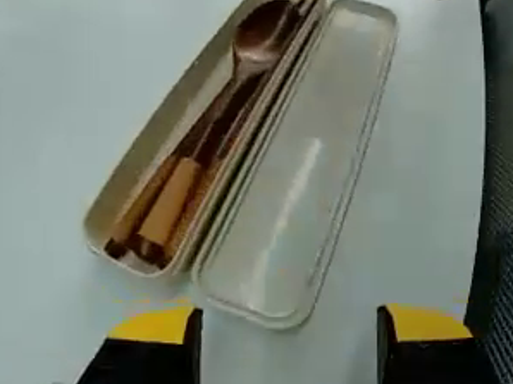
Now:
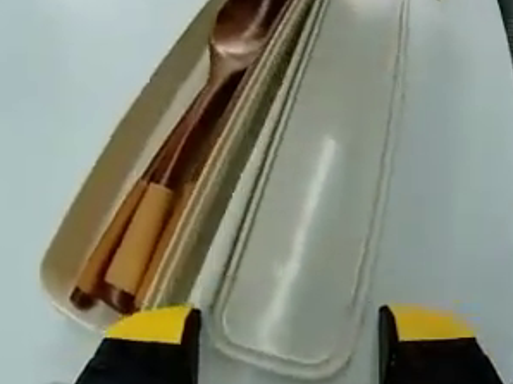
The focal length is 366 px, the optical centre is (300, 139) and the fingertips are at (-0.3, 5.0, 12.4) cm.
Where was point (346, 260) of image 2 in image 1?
[313, 240]
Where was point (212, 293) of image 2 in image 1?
[202, 258]
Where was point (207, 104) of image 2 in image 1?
[231, 98]
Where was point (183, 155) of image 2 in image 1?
[210, 137]
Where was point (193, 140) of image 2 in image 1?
[220, 125]
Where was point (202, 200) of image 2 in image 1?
[224, 177]
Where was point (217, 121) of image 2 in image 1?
[240, 112]
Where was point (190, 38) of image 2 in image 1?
[219, 40]
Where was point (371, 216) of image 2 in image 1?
[337, 206]
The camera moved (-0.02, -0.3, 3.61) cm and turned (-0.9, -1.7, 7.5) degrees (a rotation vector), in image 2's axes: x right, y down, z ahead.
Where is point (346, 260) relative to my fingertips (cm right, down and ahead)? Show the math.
In image 1: (313, 240)
Lens distortion: too large to triangulate
Depth: about 13.6 cm
Right of the camera: about 1.8 cm
Down from the camera: about 4.7 cm
Offset = (right, down, depth) - fingertips = (1.8, 4.7, 13.6) - (-0.3, 5.0, 12.4) = (2.1, -0.3, 1.2) cm
If I closed now, would that point be between the fingertips? maybe
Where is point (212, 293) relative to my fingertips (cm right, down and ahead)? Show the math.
In image 1: (202, 258)
Lens distortion: too large to triangulate
Depth: about 13.0 cm
Right of the camera: about -3.4 cm
Down from the camera: about 5.9 cm
Offset = (right, down, depth) - fingertips = (-3.4, 5.9, 13.0) - (-0.3, 5.0, 12.4) = (-3.1, 0.9, 0.6) cm
If I closed now, would that point be between the fingertips? maybe
